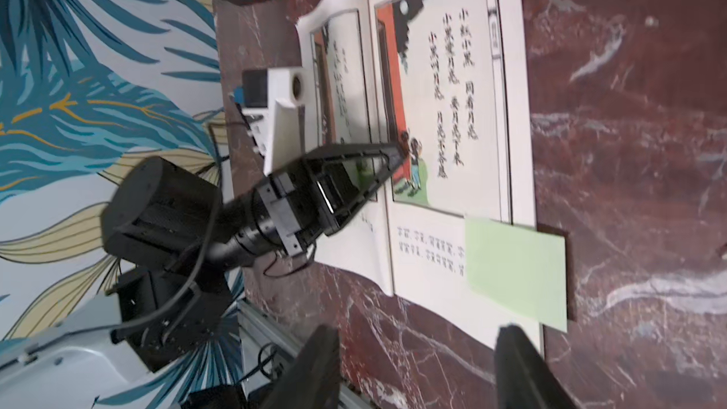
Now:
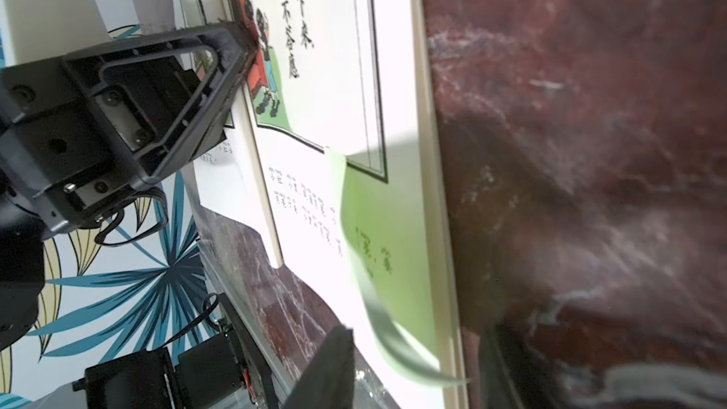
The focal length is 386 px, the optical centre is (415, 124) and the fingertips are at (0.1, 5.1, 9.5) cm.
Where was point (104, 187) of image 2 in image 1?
[311, 233]
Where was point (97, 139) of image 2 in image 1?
[312, 205]
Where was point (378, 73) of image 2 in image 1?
[511, 184]
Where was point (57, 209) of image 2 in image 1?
[298, 243]
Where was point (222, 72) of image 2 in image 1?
[388, 171]
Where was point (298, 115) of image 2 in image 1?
[438, 196]
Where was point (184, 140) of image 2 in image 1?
[359, 208]
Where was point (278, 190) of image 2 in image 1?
[403, 241]
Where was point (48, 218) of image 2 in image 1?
[291, 248]
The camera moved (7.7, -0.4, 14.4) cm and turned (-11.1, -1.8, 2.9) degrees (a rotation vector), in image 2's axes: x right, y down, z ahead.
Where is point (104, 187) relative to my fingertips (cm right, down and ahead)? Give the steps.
Same point in image 1: (311, 233)
Lens distortion: small
With the camera's turn undone = (311, 233) rotated by (11.1, 1.8, -2.9) degrees = (331, 160)
Parallax in x = 331 − 104 = 227 px
Pixels from centre = 331 − 415 = -84 px
Depth = (focal length × move right − pixels from centre × move ahead) / parallax = (386 × 7.7 − (-84) × 14.4) / 227 = (2972.2 − (-1209.6)) / 227 = 4181.8 / 227 = 18.4 cm
Right of the camera ≈ -14.9 cm
Down from the camera ≈ 2.8 cm
From the fingertips = (right, down, depth) − fingertips = (-14.9, 2.8, 18.4) − (0.1, 5.1, 9.5) = (-15.0, -2.3, 8.9) cm
Would closing now pinch that exact spot? no
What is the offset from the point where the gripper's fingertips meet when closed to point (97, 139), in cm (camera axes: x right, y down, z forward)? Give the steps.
Same point in image 1: (312, 205)
Lens distortion: small
With the camera's turn undone = (312, 205) rotated by (11.1, 1.8, -2.9) degrees = (329, 133)
Parallax in x = 329 − 97 = 232 px
Pixels from centre = 329 − 415 = -86 px
Depth = (focal length × move right − pixels from centre × move ahead) / parallax = (386 × 7.7 − (-86) × 14.4) / 232 = (2972.2 − (-1238.4)) / 232 = 4210.6 / 232 = 18.1 cm
Right of the camera = (x − centre x) × depth / focal length = (97 − 415) × 18.1 / 386 = -14.9 cm
Down from the camera = (y − centre y) × depth / focal length = (139 − 124) × 18.1 / 386 = 0.7 cm
From the fingertips = (right, down, depth) − fingertips = (-14.9, 0.7, 18.1) − (0.1, 5.1, 9.5) = (-15.0, -4.4, 8.6) cm
Would closing now pinch that exact spot? no
